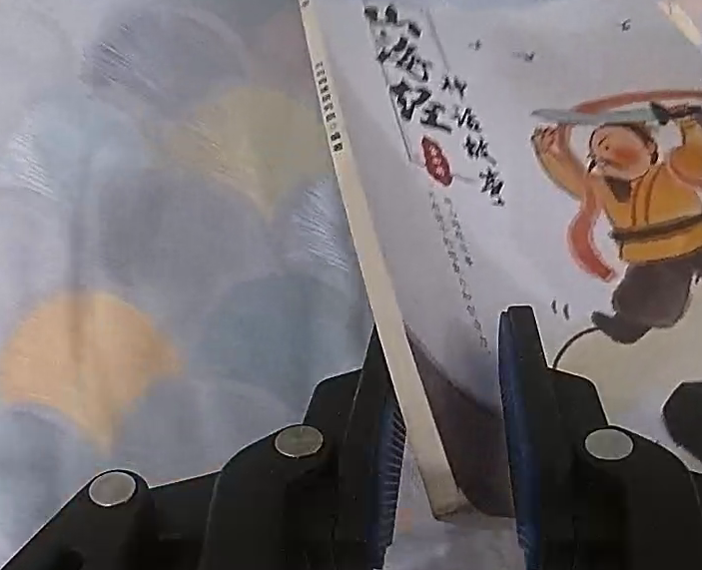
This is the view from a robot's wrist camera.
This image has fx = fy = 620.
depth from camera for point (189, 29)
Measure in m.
Around 0.205 meters
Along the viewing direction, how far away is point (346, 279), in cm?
Around 21.2 centimeters
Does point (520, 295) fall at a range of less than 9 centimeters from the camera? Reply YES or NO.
NO
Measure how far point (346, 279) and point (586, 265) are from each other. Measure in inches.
Around 3.3 inches
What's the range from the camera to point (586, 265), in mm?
Around 160 millimeters
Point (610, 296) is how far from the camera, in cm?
Around 15.5 centimeters
